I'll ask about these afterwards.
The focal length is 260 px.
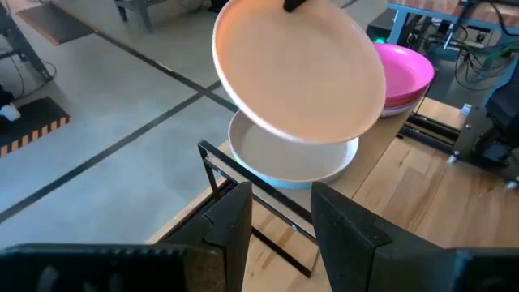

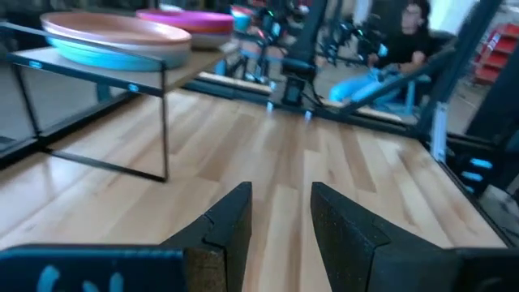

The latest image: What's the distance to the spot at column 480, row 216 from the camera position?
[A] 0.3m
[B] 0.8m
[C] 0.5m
[C] 0.5m
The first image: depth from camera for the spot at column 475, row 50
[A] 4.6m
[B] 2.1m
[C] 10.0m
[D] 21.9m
[B] 2.1m
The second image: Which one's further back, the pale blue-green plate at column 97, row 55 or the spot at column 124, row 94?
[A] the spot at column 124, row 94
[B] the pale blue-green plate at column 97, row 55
[A] the spot at column 124, row 94
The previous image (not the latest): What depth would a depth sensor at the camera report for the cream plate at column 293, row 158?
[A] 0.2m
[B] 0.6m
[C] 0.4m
[C] 0.4m
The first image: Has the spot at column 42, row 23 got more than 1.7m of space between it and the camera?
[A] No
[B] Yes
[B] Yes
